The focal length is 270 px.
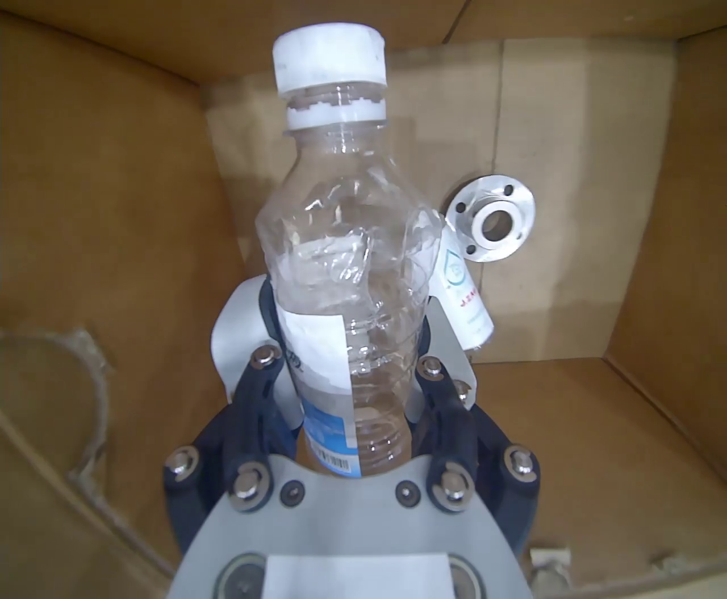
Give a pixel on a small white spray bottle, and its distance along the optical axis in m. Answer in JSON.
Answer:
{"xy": [464, 295], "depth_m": 0.169}

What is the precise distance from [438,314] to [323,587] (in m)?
0.095

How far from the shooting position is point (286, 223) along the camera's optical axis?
0.268ft

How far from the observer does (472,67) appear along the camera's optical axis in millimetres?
141

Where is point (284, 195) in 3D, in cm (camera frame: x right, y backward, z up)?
(-2.2, -8.6, 3.4)

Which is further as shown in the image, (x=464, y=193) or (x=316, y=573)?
(x=464, y=193)

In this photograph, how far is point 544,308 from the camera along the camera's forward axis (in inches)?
8.01

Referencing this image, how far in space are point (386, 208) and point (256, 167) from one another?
144 millimetres

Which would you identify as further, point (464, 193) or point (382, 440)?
point (464, 193)

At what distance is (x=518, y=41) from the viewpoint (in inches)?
5.29

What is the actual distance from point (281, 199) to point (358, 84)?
0.126ft

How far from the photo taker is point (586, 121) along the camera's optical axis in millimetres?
149

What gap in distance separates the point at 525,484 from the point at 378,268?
0.068 metres

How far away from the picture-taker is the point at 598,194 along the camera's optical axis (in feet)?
0.548

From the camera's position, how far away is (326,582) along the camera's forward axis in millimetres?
47

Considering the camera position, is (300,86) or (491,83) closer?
(300,86)

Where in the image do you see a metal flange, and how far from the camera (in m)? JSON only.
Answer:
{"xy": [491, 220], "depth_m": 0.177}

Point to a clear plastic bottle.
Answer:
[341,244]

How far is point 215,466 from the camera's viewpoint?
0.226 feet

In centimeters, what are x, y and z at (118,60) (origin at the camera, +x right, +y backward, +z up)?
(-11.1, -11.4, 11.4)
